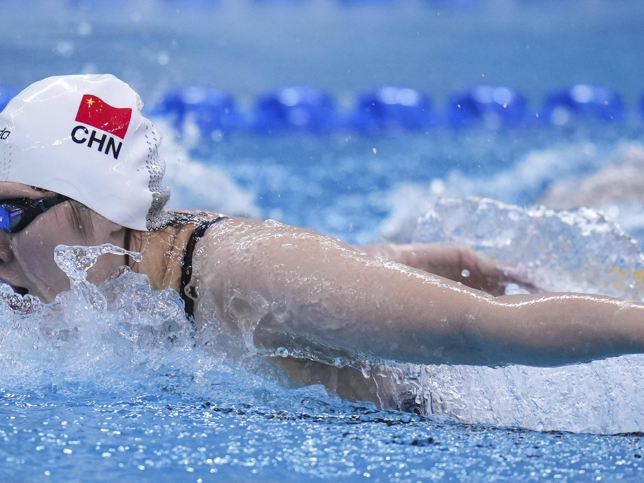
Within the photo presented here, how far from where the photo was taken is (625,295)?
5.99 meters

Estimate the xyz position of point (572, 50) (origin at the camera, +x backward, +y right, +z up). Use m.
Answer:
(-15.37, 1.97, 1.51)

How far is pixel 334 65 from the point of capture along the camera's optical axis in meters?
14.5

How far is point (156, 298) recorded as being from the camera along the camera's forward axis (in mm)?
3976

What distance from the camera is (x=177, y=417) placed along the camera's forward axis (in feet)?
12.9

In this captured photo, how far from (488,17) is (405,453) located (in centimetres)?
1316

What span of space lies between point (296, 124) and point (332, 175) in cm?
155

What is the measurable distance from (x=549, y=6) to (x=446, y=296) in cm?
1404

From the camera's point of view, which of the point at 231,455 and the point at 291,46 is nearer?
the point at 231,455

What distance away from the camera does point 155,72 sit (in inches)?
496

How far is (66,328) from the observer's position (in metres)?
4.16

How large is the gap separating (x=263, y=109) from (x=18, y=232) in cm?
775

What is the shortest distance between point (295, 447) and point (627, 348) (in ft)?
2.41

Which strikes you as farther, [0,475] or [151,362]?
[151,362]

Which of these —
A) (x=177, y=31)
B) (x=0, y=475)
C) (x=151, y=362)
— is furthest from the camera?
(x=177, y=31)

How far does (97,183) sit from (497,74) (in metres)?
10.3

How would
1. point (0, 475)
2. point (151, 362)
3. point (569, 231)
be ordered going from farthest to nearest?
1. point (569, 231)
2. point (151, 362)
3. point (0, 475)

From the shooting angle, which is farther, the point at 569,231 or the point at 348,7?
the point at 348,7

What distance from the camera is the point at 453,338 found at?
11.4 feet

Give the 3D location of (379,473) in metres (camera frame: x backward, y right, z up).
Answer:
(-3.56, 0.11, -0.42)

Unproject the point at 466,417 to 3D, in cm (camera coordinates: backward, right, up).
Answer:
(-423, 31, -38)

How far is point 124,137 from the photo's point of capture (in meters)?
4.03

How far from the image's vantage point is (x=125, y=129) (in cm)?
403
